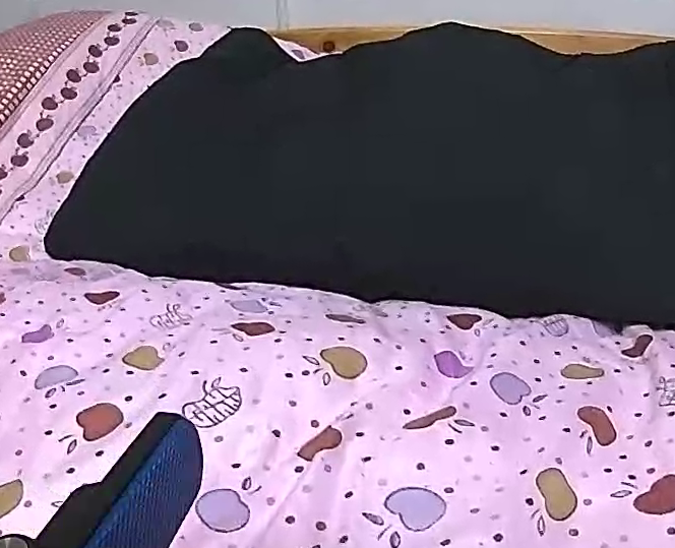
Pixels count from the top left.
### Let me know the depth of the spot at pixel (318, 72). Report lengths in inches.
18.9 inches

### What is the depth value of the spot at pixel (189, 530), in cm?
18.9 centimetres

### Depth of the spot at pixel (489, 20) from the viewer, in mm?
898 millimetres

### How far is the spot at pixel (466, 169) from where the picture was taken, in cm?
37.0 centimetres

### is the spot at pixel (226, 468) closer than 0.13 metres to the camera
no

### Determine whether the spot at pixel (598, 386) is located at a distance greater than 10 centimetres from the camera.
yes

